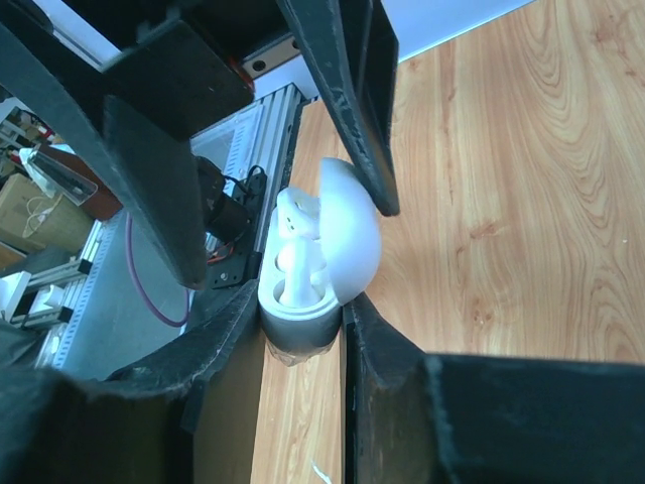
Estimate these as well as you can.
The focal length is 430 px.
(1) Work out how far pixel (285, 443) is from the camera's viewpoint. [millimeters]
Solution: 459 mm
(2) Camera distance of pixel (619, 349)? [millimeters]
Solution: 331 mm
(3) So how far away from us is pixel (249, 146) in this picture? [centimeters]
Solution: 79.0 cm
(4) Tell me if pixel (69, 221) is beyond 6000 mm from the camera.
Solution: no
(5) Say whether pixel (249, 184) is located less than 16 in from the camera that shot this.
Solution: no
